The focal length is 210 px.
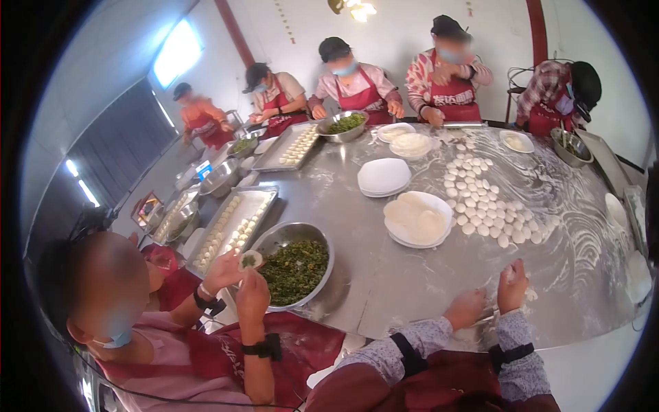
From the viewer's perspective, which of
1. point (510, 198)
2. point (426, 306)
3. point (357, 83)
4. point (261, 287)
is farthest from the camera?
point (357, 83)

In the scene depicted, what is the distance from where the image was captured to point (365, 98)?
39.83 inches

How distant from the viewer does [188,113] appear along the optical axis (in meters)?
1.320

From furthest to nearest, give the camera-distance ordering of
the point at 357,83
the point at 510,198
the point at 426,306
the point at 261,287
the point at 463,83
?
the point at 357,83
the point at 463,83
the point at 510,198
the point at 426,306
the point at 261,287

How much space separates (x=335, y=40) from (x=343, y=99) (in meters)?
0.351

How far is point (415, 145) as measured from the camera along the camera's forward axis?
0.768 metres

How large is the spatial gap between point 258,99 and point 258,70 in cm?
28.0

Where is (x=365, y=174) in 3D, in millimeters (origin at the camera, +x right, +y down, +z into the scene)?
(82, -139, 725)

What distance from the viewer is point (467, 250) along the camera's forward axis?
1.585ft

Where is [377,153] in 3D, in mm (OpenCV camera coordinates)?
(147, -256, 852)

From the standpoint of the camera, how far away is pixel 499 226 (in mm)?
472

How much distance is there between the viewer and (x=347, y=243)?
2.010 feet

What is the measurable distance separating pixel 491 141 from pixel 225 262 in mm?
1061

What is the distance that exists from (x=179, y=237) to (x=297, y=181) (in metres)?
0.694

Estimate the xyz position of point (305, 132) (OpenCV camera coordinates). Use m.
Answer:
(-0.211, -0.473, 1.137)

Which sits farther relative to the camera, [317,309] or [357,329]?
[317,309]

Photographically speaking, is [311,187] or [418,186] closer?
[418,186]

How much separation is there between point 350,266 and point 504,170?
0.637m

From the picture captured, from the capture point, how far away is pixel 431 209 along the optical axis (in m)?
0.546

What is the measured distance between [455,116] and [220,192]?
1312 millimetres

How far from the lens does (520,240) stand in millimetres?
422

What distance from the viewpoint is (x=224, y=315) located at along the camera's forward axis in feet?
2.255

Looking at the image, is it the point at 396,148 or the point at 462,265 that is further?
the point at 396,148
